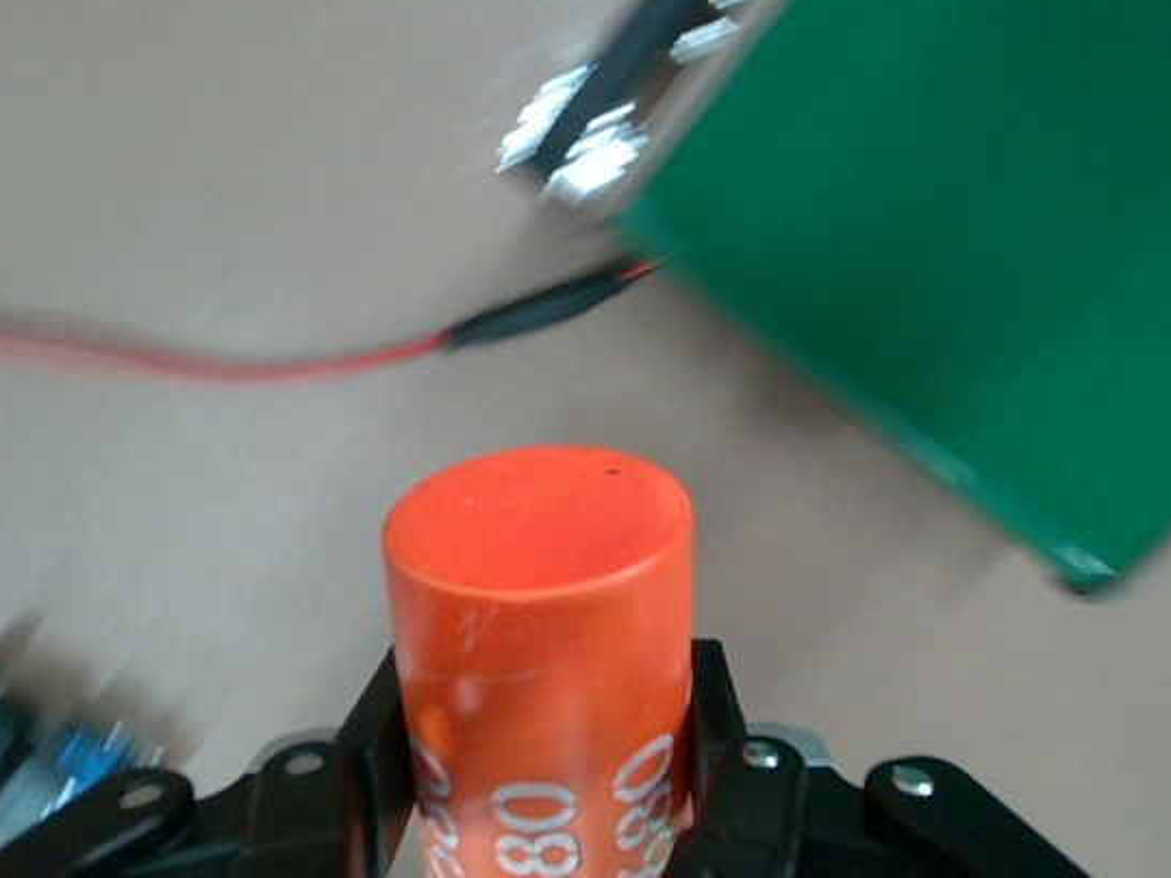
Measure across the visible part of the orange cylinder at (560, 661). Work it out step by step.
Physical span ≈ 4.4 cm
Opposite edges: (398, 661), (689, 661)
Span in the image = 689 − 398 = 291 px
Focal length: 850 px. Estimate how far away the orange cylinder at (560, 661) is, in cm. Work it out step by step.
Depth = focal length × physical span ÷ span in the image = 850 × 4.4 ÷ 291 = 12.9 cm
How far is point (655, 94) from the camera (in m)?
0.183
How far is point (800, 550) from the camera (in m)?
0.277
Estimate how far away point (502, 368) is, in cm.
26.3
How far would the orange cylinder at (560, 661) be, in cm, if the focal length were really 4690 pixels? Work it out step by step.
Depth = focal length × physical span ÷ span in the image = 4690 × 4.4 ÷ 291 = 70.9 cm
